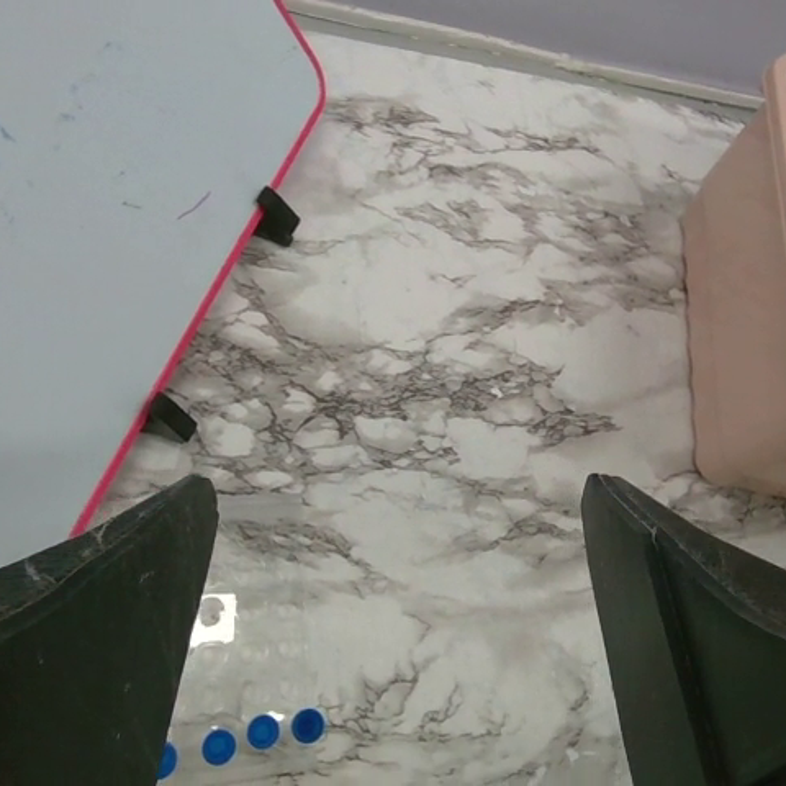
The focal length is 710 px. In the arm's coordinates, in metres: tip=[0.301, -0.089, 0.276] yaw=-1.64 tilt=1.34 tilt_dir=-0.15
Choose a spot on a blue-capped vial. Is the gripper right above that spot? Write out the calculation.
Blue-capped vial: at (264, 727)
Going straight down, the gripper lands at: (274, 645)
Offset right in the picture ≈ -0.009 m
Offset up in the picture ≈ -0.042 m
Picture right, in the arm's axes = (cos(yaw), sin(yaw)) = (cos(-1.64), sin(-1.64)) = (-0.069, -0.998)
Picture up, in the arm's axes = (-sin(yaw), cos(yaw)) = (0.998, -0.069)
Move = offset right × picture right + offset up × picture up = -0.009 × (-0.069, -0.998) + (-0.042) × (0.998, -0.069) = (-0.041, 0.012) m
Target = tip + move = (0.301, -0.089) + (-0.041, 0.012) = (0.260, -0.077) m
Length of the move = √((-0.041)² + 0.012²) = 0.043 m
Lined up (within 0.02 m)? 0.043 ≥ 0.02, so no
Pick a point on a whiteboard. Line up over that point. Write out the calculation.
Whiteboard: at (9, 156)
Going straight down, the gripper lands at: (274, 645)
Offset right in the picture ≈ -0.146 m
Offset up in the picture ≈ 0.187 m
Picture right, in the arm's axes = (cos(yaw), sin(yaw)) = (cos(-1.64), sin(-1.64)) = (-0.069, -0.998)
Picture up, in the arm's axes = (-sin(yaw), cos(yaw)) = (0.998, -0.069)
Move = offset right × picture right + offset up × picture up = -0.146 × (-0.069, -0.998) + 0.187 × (0.998, -0.069) = (0.197, 0.133) m
Target = tip + move = (0.301, -0.089) + (0.197, 0.133) = (0.498, 0.044) m
Length of the move = √(0.197² + 0.133²) = 0.238 m
Lined up to begin with (within 0.02 m)? 0.238 ≥ 0.02, so no
